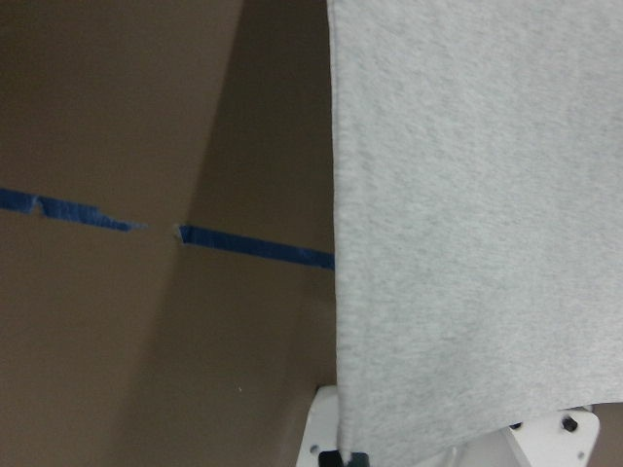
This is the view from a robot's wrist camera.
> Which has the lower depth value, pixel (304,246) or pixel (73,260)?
Pixel (73,260)
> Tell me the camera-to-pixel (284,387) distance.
30.4cm
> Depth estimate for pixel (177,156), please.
25.6cm
